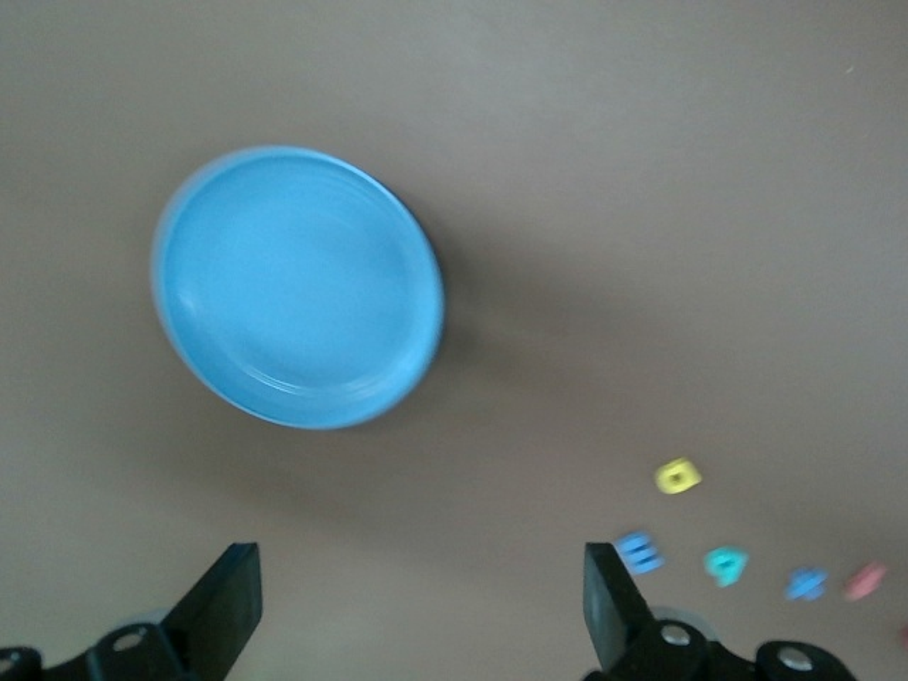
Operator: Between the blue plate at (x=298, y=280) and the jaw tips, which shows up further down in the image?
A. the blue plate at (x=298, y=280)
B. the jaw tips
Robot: B
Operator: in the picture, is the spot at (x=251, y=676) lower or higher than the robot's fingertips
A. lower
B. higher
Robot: A
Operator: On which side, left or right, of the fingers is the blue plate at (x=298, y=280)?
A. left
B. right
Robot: A
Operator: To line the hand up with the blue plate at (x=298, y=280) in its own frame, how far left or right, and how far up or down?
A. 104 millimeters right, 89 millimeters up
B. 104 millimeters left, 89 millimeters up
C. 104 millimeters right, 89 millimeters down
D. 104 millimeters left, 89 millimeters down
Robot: B
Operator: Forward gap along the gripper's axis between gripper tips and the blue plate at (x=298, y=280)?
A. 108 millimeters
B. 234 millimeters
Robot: B
